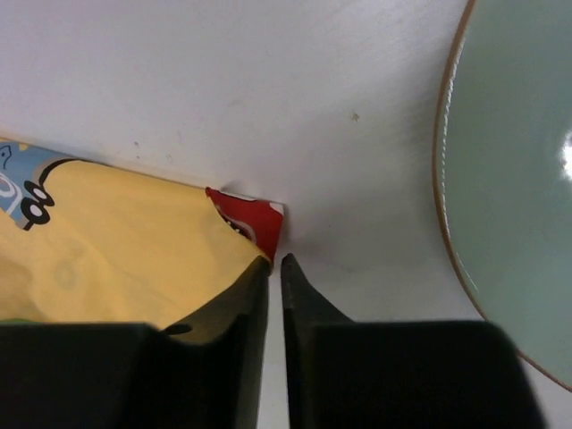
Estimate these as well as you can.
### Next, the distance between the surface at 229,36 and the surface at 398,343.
Estimated: 12.3 cm.

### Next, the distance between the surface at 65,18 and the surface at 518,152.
Estimated: 17.7 cm.

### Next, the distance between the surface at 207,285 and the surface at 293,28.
Estimated: 11.9 cm.

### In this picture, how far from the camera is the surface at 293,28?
It's 11.6 cm away.

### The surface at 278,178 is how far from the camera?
Approximately 14.3 cm.

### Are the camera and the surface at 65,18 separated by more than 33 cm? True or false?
False.

